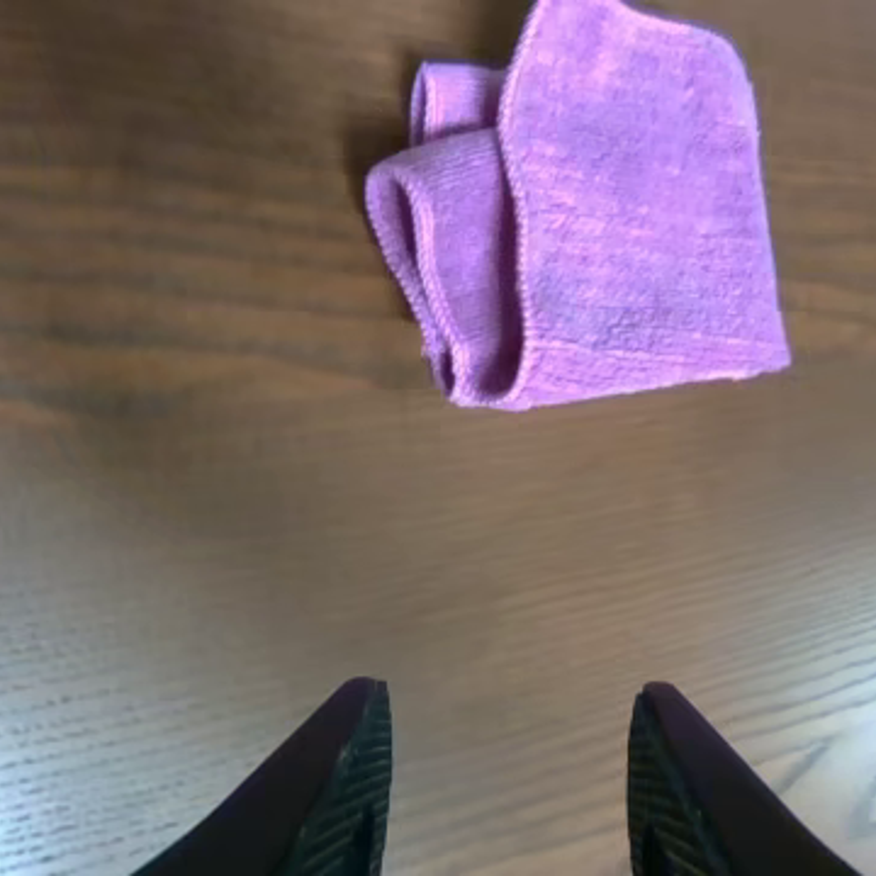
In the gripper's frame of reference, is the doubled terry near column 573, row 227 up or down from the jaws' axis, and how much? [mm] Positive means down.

-23

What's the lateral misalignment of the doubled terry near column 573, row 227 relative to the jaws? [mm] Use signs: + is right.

21

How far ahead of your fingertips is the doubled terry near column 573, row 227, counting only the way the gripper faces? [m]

0.181

